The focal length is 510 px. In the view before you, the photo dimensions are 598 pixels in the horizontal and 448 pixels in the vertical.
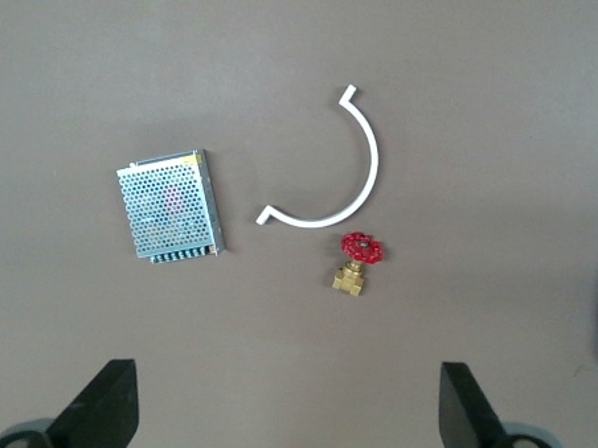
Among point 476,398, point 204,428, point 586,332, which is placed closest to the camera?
point 476,398

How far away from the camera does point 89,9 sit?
2.047 feet

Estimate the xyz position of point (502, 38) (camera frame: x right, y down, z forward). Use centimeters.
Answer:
(23.6, -21.5, 57.3)

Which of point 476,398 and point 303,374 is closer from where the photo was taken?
point 476,398

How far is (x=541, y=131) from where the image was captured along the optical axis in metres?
0.587

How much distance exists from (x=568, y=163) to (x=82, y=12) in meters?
0.617

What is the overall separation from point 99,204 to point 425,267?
0.422m

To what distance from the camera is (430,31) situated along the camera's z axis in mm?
581

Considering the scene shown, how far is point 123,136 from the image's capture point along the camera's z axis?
25.55 inches

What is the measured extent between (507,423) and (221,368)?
37.8 centimetres

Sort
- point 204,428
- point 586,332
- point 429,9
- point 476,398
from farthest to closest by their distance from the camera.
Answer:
1. point 204,428
2. point 586,332
3. point 429,9
4. point 476,398

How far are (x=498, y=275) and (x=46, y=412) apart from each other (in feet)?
2.087

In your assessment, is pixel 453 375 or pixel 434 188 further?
pixel 434 188

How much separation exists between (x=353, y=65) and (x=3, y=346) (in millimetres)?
603

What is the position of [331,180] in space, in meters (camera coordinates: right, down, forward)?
(0.040, -0.054, 0.627)

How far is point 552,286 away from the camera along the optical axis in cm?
62.0

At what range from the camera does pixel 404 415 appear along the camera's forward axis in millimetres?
675

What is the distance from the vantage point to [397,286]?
643 mm

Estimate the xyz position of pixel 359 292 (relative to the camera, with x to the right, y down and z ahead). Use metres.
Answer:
(0.077, 0.086, 0.651)

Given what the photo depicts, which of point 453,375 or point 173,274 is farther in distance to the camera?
point 173,274

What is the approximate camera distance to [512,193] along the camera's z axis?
60.5cm

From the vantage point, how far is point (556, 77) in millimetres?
574

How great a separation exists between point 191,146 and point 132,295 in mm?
214
